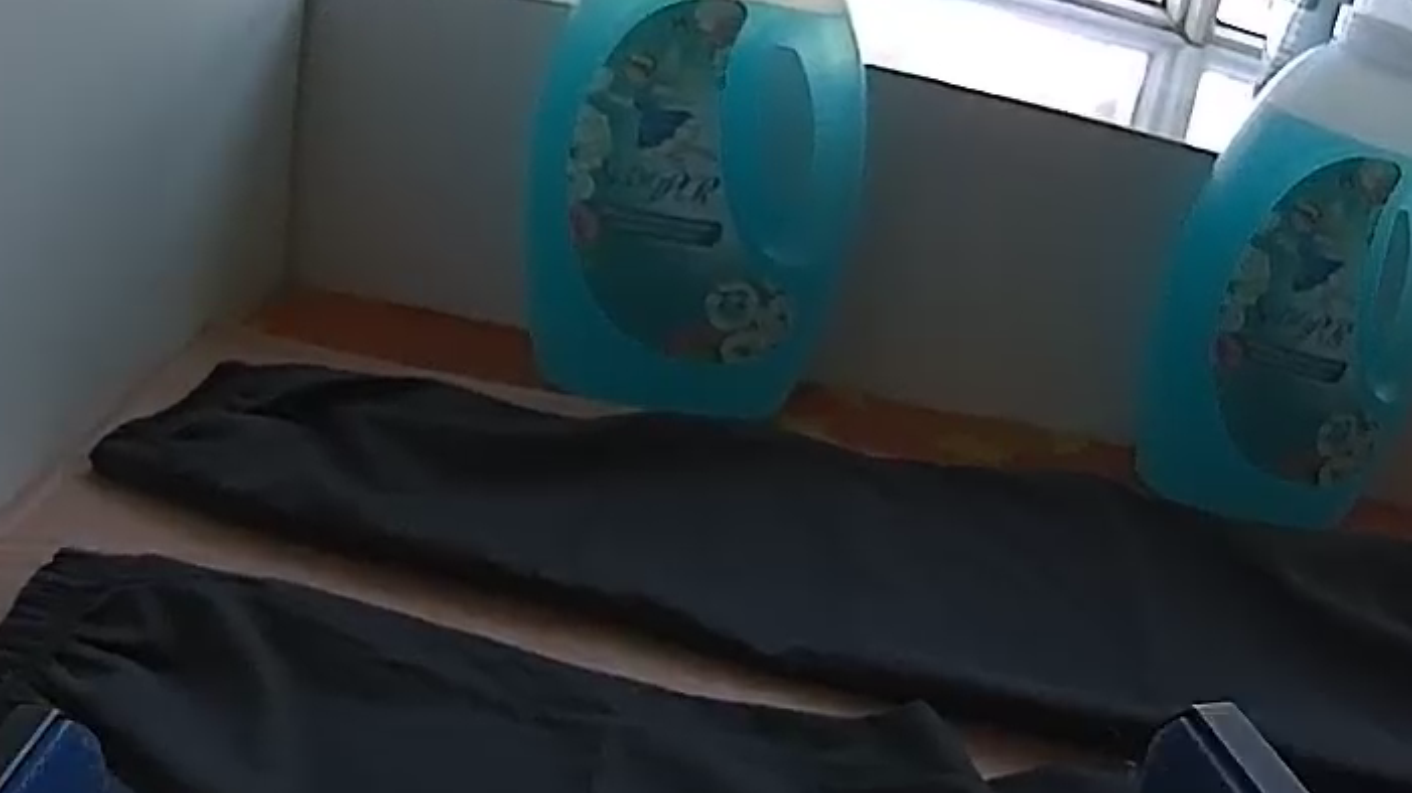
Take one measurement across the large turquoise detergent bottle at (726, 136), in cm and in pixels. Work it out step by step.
Physical size ≈ 15.7 cm
Edge pixels: (536, 112), (862, 154)
Size in the image = √((862 − 536)² + (154 − 112)²) = 329 px
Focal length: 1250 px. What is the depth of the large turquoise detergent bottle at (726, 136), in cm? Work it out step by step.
Distance = focal length × physical size ÷ size in the image = 1250 × 15.7 ÷ 329 = 59.7 cm
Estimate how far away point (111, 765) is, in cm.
30.7
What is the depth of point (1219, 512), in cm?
60.4
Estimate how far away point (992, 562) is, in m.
0.50
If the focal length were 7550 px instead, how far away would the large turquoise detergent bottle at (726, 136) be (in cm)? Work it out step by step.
Distance = focal length × physical size ÷ size in the image = 7550 × 15.7 ÷ 329 = 360.3 cm
